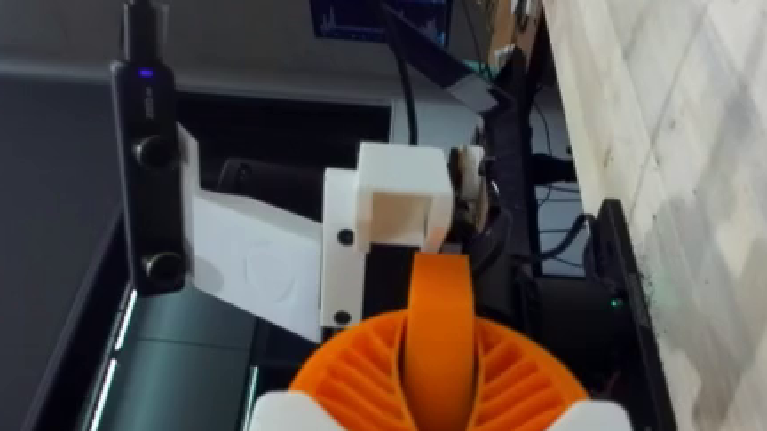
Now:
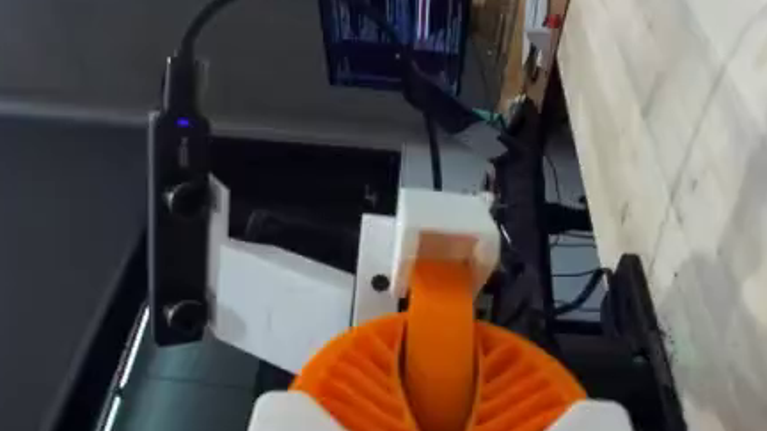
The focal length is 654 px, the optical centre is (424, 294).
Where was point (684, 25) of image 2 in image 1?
out of view
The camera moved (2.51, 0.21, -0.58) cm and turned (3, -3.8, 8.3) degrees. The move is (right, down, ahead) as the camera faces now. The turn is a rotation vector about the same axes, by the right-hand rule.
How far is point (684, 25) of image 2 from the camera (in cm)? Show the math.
Same point in image 1: out of view, so can't triangulate
Depth ≈ 45.9 cm
